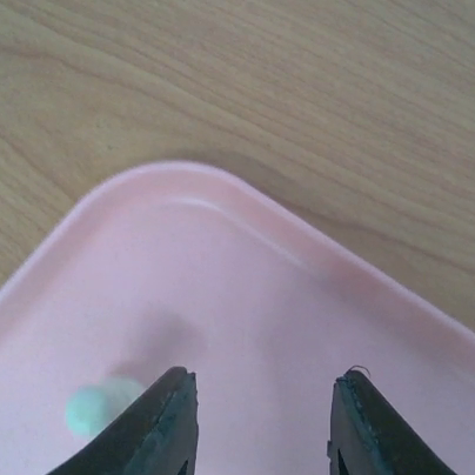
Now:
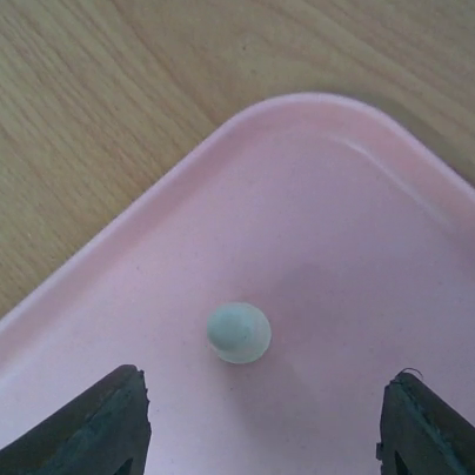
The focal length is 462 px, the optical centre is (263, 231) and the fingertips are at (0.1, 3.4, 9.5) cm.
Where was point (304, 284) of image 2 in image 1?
[176, 346]
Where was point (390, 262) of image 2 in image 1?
[260, 312]
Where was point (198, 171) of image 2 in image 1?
[57, 253]
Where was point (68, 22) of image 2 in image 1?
out of view
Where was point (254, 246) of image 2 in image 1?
[123, 317]
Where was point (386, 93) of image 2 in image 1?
[236, 148]
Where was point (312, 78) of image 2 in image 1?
[165, 144]
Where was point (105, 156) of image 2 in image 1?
out of view
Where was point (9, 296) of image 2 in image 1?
out of view
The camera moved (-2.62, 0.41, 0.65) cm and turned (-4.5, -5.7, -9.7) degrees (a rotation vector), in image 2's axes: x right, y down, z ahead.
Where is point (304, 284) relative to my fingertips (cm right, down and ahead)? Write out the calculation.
Same point in image 1: (176, 346)
Lens distortion: small
Without the rotation = (176, 346) rotated by (4.5, 5.7, 9.7) degrees = (209, 295)
Parallax in x = 209 − 304 = -95 px
Pixels from centre = 209 − 263 = -54 px
Depth = (focal length × move right − pixels from centre × move ahead) / parallax = (462 × (-2.62) − (-54) × 0.65) / (-95) = (-1210.44 − (-35.1)) / (-95) = -1175.34 / (-95) = 12.4 cm
Right of the camera = (x − centre x) × depth / focal length = (304 − 263) × 12.4 / 462 = 1.1 cm
Down from the camera = (y − centre y) × depth / focal length = (284 − 231) × 12.4 / 462 = 1.4 cm
From the fingertips = (right, down, depth) − fingertips = (1.1, 1.4, 12.4) − (0.1, 3.4, 9.5) = (1.0, -2.0, 2.9) cm
Between the fingers? no
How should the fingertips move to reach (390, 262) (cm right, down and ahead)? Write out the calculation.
Same point in image 1: (260, 312)
Lens distortion: small
Without the rotation = (260, 312) rotated by (4.5, 5.7, 9.7) degrees = (295, 278)
Parallax in x = 295 − 390 = -95 px
Pixels from centre = 295 − 263 = 32 px
Depth = (focal length × move right − pixels from centre × move ahead) / parallax = (462 × (-2.62) − 32 × 0.65) / (-95) = (-1210.44 − 20.8) / (-95) = -1231.24 / (-95) = 13.0 cm
Right of the camera = (x − centre x) × depth / focal length = (390 − 263) × 13.0 / 462 = 3.6 cm
Down from the camera = (y − centre y) × depth / focal length = (262 − 231) × 13.0 / 462 = 0.9 cm
From the fingertips = (right, down, depth) − fingertips = (3.6, 0.9, 13.0) − (0.1, 3.4, 9.5) = (3.5, -2.5, 3.5) cm
Between the fingers? no
